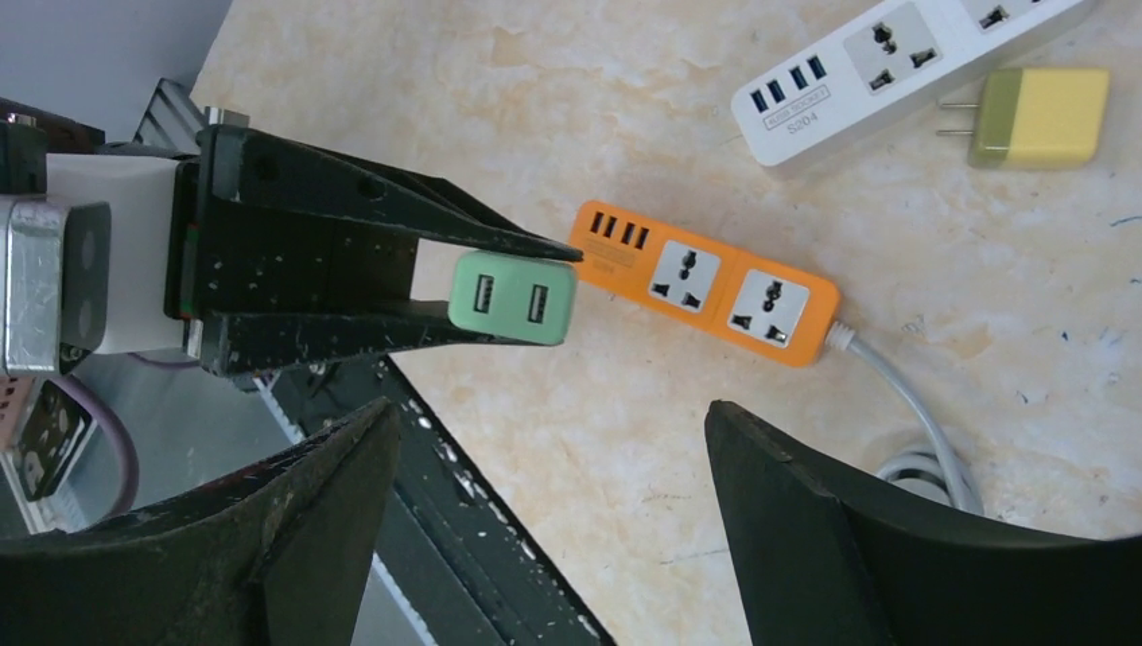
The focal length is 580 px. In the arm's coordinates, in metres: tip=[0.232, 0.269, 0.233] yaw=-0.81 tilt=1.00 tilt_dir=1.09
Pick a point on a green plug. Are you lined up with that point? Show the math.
Green plug: at (513, 292)
Spot straight below the gripper: (729, 380)
Error right in the image ≈ -0.031 m
Error up in the image ≈ 0.033 m
Image right, in the arm's axes = (cos(yaw), sin(yaw)) = (cos(-0.81), sin(-0.81)) = (0.689, -0.724)
Image up, in the arm's axes = (-sin(yaw), cos(yaw)) = (0.724, 0.689)
Move = error right · image right + error up · image up = -0.031 · (0.689, -0.724) + 0.033 · (0.724, 0.689) = (0.003, 0.045) m
Target = tip + move = (0.232, 0.269) + (0.003, 0.045) = (0.235, 0.314) m
Length of the move = √(0.003² + 0.045²) = 0.045 m
Lined up (within 0.02 m)? 0.045 ≥ 0.02, so no
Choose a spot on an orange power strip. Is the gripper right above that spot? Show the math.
Orange power strip: at (731, 292)
Spot straight below the gripper: (729, 380)
Error right in the image ≈ 0.007 m
Error up in the image ≈ 0.048 m
Image right, in the arm's axes = (cos(yaw), sin(yaw)) = (cos(-0.81), sin(-0.81)) = (0.689, -0.724)
Image up, in the arm's axes = (-sin(yaw), cos(yaw)) = (0.724, 0.689)
Move = error right · image right + error up · image up = 0.007 · (0.689, -0.724) + 0.048 · (0.724, 0.689) = (0.040, 0.028) m
Target = tip + move = (0.232, 0.269) + (0.040, 0.028) = (0.272, 0.297) m
Length of the move = √(0.040² + 0.028²) = 0.049 m
Lined up (within 0.02 m)? 0.049 ≥ 0.02, so no
